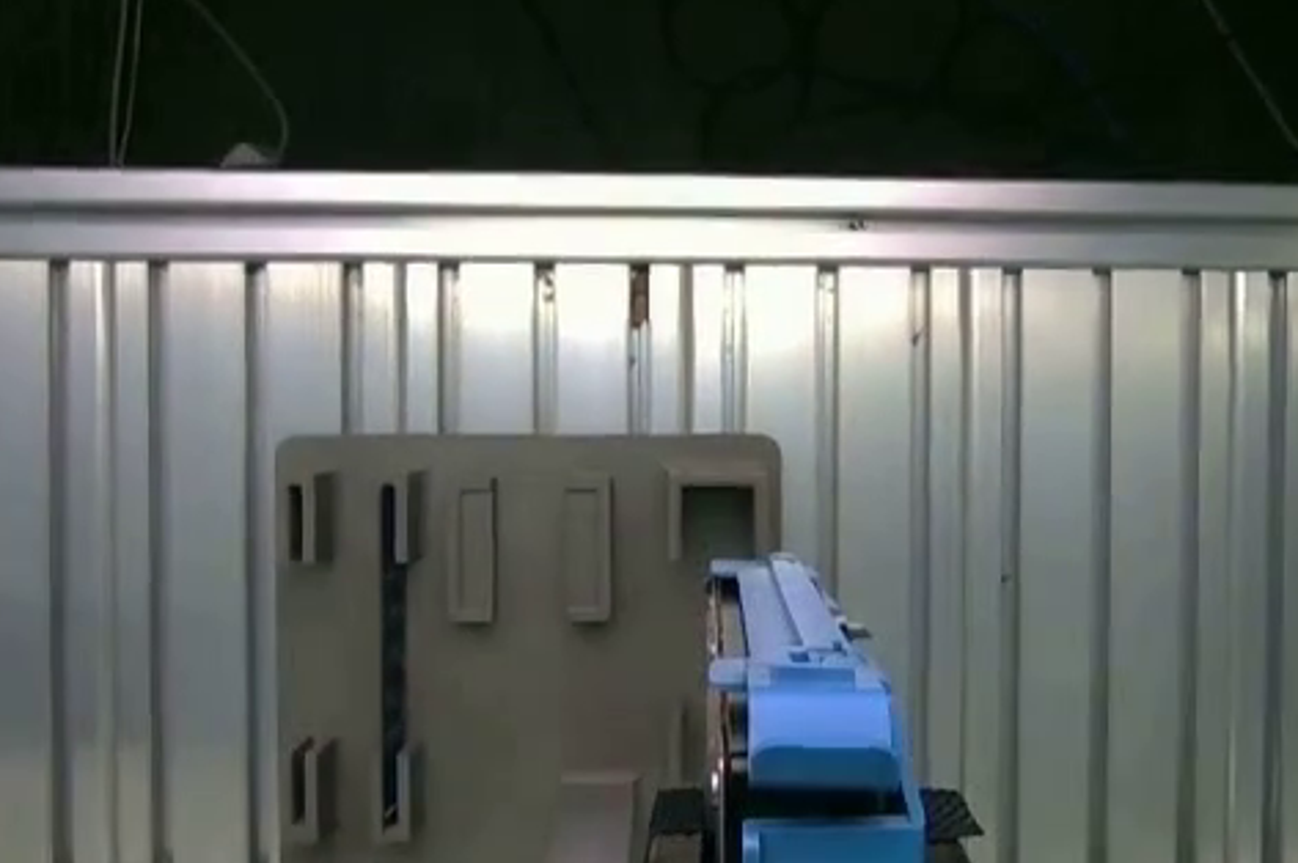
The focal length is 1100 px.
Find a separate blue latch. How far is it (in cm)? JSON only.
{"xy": [831, 798], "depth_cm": 12.7}
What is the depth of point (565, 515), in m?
0.442
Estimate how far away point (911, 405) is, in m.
0.470
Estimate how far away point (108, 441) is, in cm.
45.2
